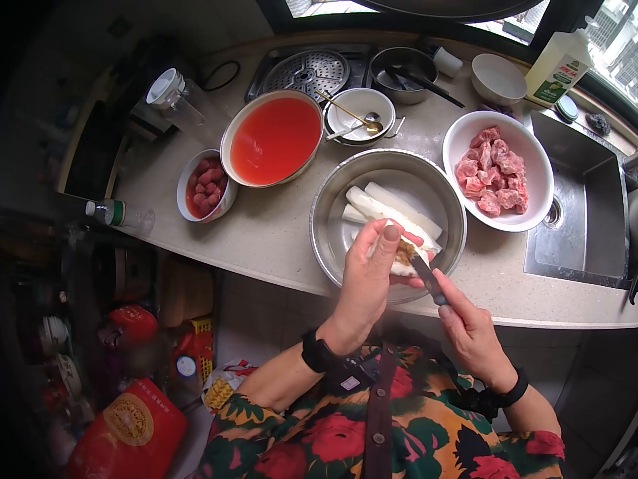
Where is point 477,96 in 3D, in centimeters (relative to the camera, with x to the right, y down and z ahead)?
(32.8, -31.2, 37.4)

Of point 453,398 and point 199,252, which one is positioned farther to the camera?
point 199,252

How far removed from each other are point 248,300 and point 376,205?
1118mm

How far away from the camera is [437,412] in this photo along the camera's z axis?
0.193m

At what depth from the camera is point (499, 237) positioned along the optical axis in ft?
1.155

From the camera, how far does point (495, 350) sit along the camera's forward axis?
0.657 ft

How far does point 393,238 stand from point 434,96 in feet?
1.262

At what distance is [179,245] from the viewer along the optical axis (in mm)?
535

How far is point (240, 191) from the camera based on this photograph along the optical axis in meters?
0.491

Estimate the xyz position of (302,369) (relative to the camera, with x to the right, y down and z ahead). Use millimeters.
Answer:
(-22, 148, 253)

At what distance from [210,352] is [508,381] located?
59.95 inches

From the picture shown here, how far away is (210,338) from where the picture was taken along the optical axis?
50.99 inches

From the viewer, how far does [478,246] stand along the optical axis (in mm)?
364

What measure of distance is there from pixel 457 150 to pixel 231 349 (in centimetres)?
151.3

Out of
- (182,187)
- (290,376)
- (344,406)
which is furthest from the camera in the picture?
(182,187)

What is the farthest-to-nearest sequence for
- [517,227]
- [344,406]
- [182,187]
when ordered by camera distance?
[182,187], [517,227], [344,406]

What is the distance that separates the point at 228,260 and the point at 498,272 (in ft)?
1.736

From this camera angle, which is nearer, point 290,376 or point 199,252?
point 290,376

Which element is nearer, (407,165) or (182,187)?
(407,165)

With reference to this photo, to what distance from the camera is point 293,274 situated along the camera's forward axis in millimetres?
447

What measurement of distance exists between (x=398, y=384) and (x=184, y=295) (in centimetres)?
108.9

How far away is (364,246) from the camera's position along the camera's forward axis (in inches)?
10.40

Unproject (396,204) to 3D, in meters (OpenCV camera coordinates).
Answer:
(0.125, -0.057, 0.381)
